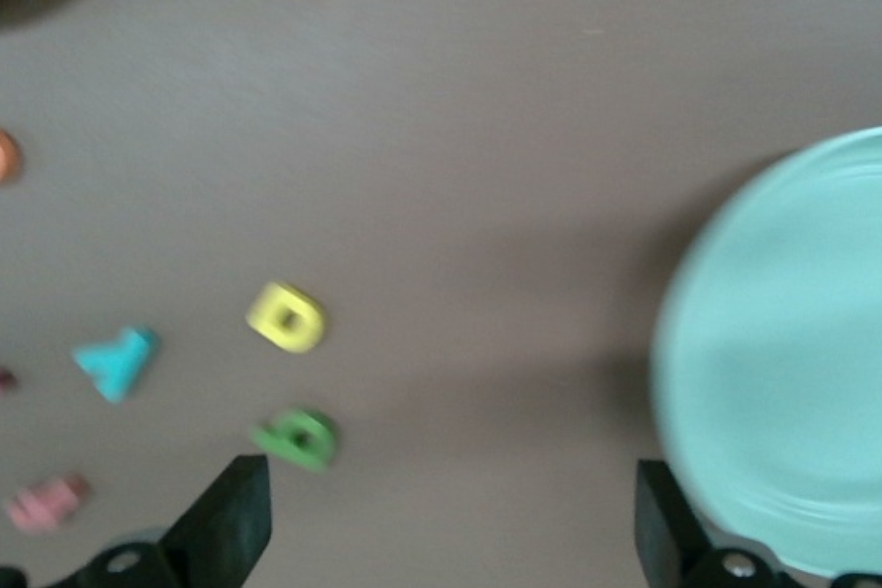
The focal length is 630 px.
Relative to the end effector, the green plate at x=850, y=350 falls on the right.
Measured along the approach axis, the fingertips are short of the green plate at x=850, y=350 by 0.11 m.
